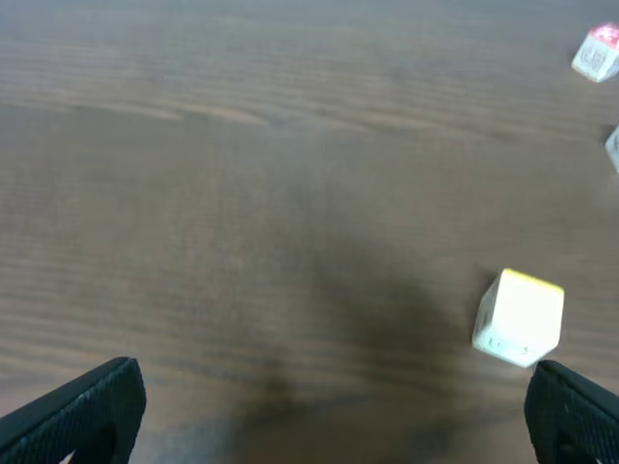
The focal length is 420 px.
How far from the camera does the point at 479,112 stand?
0.309m

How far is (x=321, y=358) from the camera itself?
0.654ft

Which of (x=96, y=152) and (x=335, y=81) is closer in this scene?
(x=96, y=152)

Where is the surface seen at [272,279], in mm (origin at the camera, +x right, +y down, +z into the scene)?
(-19, 25, 224)

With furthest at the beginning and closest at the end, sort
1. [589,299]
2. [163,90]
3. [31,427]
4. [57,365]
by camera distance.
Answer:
1. [163,90]
2. [589,299]
3. [57,365]
4. [31,427]

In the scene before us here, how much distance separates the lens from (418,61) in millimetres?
346

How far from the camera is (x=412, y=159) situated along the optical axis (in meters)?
0.279

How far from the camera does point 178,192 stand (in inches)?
10.12

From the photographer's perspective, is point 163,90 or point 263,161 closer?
point 263,161

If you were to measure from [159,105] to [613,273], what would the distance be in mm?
313

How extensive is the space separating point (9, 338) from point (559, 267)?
287 millimetres

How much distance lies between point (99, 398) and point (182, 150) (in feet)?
0.715

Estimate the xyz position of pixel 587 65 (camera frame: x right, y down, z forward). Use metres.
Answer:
(0.236, -0.142, 0.340)

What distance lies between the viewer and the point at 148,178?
26.3 centimetres

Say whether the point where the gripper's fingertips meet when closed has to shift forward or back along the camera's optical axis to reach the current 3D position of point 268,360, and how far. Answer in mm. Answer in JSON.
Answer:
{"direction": "forward", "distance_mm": 104}

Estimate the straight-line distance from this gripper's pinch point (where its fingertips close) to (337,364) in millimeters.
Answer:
107

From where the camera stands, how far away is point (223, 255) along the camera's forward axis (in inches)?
9.11

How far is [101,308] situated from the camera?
0.698ft

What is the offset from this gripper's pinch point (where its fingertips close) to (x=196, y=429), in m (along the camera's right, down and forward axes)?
(-0.052, 0.051, 0.086)

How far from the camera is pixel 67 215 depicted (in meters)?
0.245

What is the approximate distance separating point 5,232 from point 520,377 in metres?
0.281

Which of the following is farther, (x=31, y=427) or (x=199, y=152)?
(x=199, y=152)

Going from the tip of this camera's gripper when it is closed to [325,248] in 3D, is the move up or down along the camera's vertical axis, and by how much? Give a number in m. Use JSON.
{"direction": "up", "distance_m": 0.025}

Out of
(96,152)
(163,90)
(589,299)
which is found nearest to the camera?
(589,299)

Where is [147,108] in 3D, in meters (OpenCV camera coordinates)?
(-0.113, -0.087, 0.300)

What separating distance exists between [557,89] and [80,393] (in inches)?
15.00

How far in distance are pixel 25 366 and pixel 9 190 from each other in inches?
4.54
